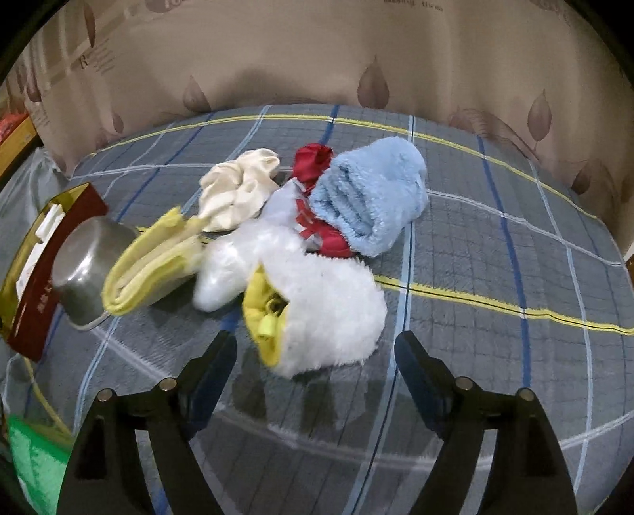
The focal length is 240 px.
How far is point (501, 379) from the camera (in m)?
0.113
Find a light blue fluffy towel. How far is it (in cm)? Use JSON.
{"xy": [371, 192], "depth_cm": 11.5}
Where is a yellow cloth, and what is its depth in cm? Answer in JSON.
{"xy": [166, 254], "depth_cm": 10.8}
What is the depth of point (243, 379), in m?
0.126
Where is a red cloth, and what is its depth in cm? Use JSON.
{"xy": [313, 158], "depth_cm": 17.1}
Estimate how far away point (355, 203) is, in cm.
12.7
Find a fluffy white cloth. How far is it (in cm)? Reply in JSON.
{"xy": [335, 310], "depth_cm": 10.9}
